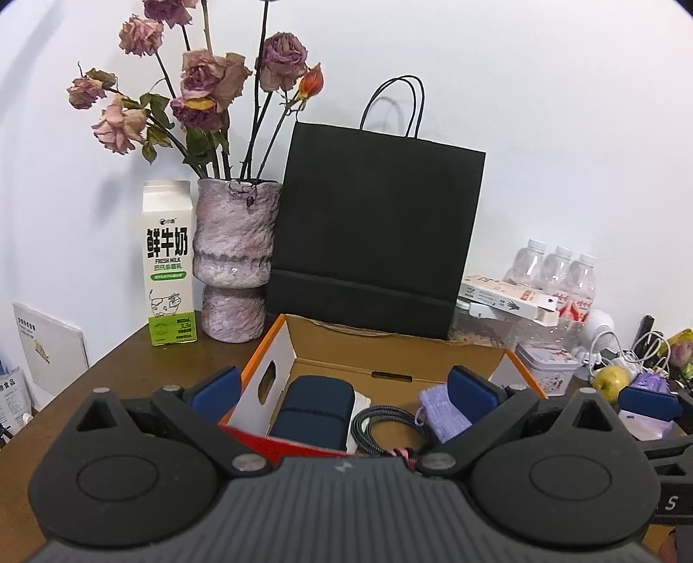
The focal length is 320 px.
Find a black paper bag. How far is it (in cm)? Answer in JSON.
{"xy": [376, 218], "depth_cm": 39.8}
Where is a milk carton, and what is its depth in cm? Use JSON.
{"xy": [167, 206], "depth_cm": 36.9}
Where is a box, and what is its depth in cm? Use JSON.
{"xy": [388, 368], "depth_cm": 44.0}
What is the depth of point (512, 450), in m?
0.058
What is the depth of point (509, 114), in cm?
42.9
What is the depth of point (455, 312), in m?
0.435
